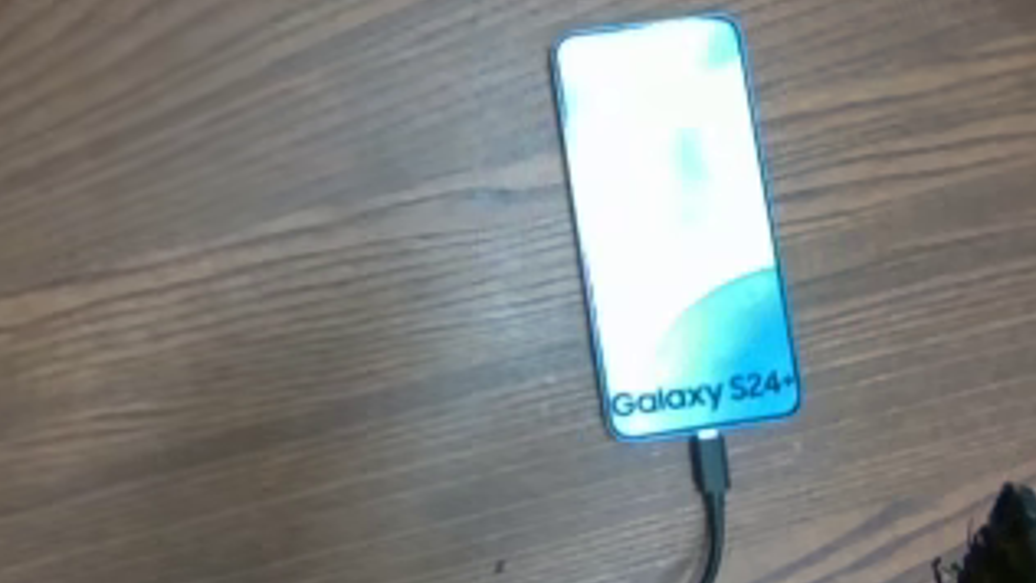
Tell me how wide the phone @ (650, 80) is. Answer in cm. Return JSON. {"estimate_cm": 7.5}
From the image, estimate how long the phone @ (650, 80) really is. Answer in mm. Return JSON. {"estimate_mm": 157}
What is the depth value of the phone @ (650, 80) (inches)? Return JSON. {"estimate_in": 16.3}
